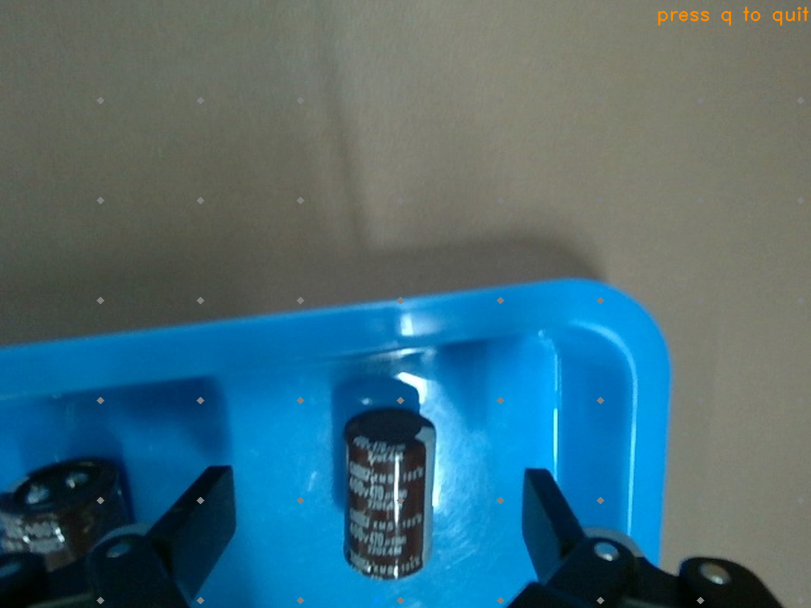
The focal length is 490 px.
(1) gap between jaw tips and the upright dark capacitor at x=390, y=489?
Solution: 0.8 inches
